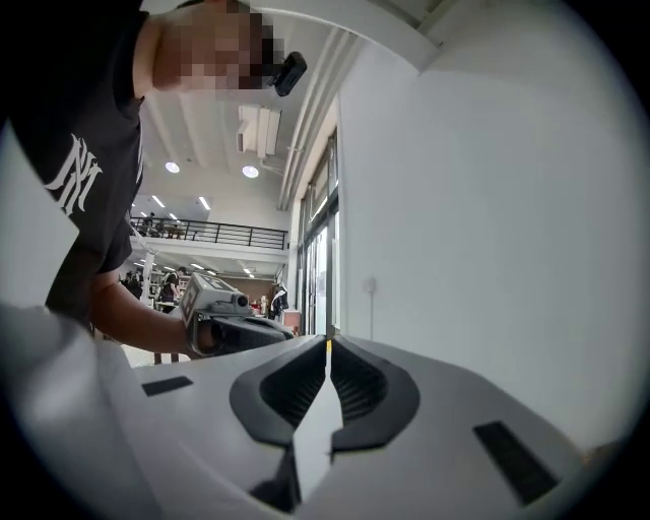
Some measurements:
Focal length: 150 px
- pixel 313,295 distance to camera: 281 centimeters.
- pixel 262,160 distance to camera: 390 centimeters.
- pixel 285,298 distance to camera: 396 centimeters.
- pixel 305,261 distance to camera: 370 centimeters.
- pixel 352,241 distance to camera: 115 centimeters.
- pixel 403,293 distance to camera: 66 centimeters.
